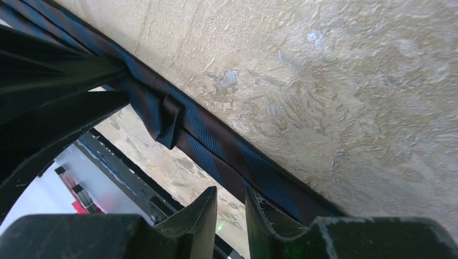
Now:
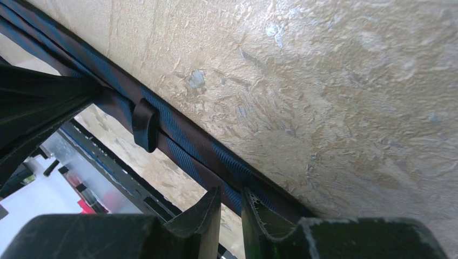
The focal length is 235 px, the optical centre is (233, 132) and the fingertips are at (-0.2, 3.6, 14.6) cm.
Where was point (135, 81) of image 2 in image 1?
[162, 78]
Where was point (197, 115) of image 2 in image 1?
[223, 113]
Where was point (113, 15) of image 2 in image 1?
[148, 17]
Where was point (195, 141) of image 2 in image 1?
[219, 138]
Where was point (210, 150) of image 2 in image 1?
[234, 147]
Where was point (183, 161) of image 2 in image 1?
[202, 158]
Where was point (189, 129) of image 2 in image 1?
[214, 126]
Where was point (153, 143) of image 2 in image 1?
[173, 141]
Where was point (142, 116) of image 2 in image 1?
[170, 111]
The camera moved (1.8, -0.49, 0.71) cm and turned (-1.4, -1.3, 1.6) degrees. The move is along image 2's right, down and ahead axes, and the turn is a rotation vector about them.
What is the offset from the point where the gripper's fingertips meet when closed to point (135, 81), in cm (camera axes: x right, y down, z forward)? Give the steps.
Match in image 1: (162, 78)
Lens distortion: small
Without the rotation = (162, 78) rotated by (1.4, 1.3, -1.6) degrees = (166, 74)
Parallax in x = 166 - 135 = 31 px
Pixels from centre = 166 - 233 = -67 px
Depth = (focal length × move right - pixels from centre × move ahead) / parallax = (235 × 1.8 - (-67) × 0.71) / 31 = (423 - (-47.57)) / 31 = 470.57 / 31 = 15.2 cm
Right of the camera = (x - centre x) × depth / focal length = (135 - 233) × 15.2 / 235 = -6.3 cm
Down from the camera = (y - centre y) × depth / focal length = (81 - 132) × 15.2 / 235 = -3.3 cm
Offset = (right, down, depth) - fingertips = (-6.3, -3.3, 15.2) - (-0.2, 3.6, 14.6) = (-6.1, -6.9, 0.6) cm
Between the fingers? no
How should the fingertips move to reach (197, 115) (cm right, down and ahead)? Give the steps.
Match in image 1: (223, 113)
Lens distortion: small
Without the rotation = (223, 113) rotated by (1.4, 1.3, -1.6) degrees = (228, 107)
Parallax in x = 228 - 197 = 31 px
Pixels from centre = 228 - 233 = -5 px
Depth = (focal length × move right - pixels from centre × move ahead) / parallax = (235 × 1.8 - (-5) × 0.71) / 31 = (423 - (-3.55)) / 31 = 426.55 / 31 = 13.8 cm
Right of the camera = (x - centre x) × depth / focal length = (197 - 233) × 13.8 / 235 = -2.1 cm
Down from the camera = (y - centre y) × depth / focal length = (115 - 132) × 13.8 / 235 = -1.0 cm
Offset = (right, down, depth) - fingertips = (-2.1, -1.0, 13.8) - (-0.2, 3.6, 14.6) = (-1.9, -4.6, -0.8) cm
Between the fingers? no
